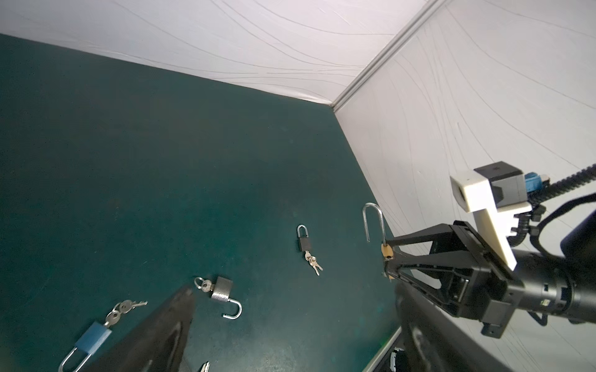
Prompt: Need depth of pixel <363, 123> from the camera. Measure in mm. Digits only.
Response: 840

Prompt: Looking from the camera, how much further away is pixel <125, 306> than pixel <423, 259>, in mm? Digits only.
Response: 58

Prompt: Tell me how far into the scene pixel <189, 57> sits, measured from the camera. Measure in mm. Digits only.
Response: 495

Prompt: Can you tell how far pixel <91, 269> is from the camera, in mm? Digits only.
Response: 280

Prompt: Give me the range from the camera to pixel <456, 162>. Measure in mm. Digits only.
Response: 626

